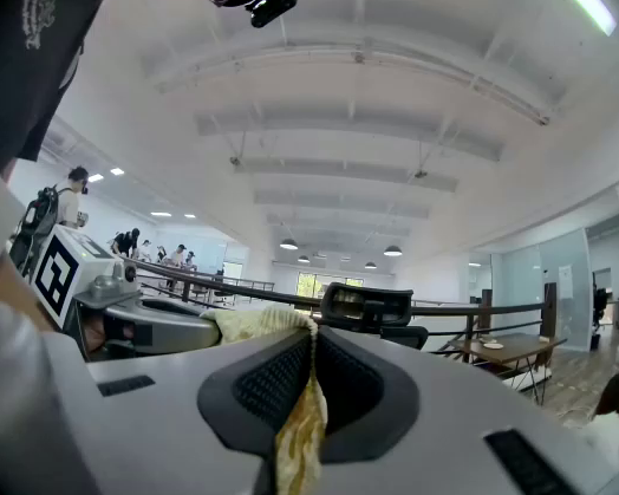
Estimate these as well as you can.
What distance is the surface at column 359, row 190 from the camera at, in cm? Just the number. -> 457.4
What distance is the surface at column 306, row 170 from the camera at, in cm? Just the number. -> 405.0
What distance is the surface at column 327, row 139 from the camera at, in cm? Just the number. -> 311.5
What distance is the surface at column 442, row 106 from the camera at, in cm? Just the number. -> 180.2
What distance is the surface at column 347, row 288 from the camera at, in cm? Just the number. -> 65.0
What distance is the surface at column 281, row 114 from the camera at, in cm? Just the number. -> 262.5
